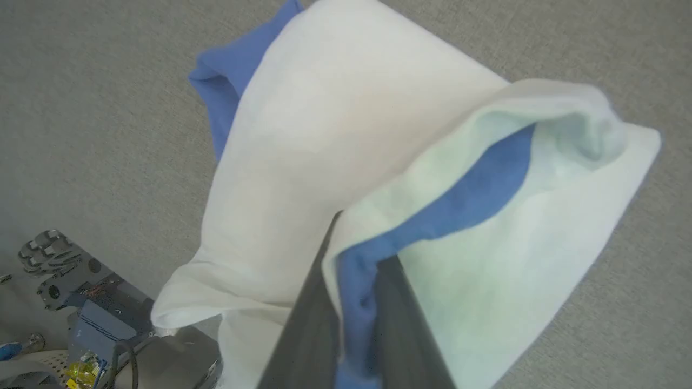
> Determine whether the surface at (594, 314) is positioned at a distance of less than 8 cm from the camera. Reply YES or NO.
NO
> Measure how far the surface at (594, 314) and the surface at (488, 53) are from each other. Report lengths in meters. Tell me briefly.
The 3D distance between the surface at (594, 314) and the surface at (488, 53) comes to 0.144 m.
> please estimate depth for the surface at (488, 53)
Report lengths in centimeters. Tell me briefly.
The surface at (488, 53) appears at a camera distance of 12.9 cm.
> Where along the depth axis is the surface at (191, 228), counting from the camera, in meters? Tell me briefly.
The estimated depth of the surface at (191, 228) from the camera is 0.152 m.
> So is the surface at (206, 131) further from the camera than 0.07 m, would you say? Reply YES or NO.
YES
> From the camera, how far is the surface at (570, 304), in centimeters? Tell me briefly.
From the lens, the surface at (570, 304) is about 13.3 cm away.
